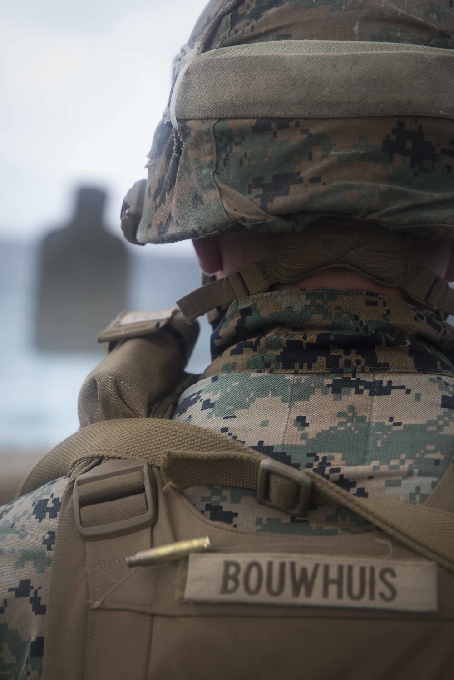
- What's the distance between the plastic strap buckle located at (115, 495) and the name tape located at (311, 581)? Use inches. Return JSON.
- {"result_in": 4.8}
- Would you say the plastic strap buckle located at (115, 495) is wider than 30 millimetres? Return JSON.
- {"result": true}
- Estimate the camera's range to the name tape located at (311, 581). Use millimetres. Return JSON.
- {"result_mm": 434}
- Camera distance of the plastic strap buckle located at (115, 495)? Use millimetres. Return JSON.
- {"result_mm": 479}
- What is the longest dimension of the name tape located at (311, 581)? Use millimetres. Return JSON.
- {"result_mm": 129}
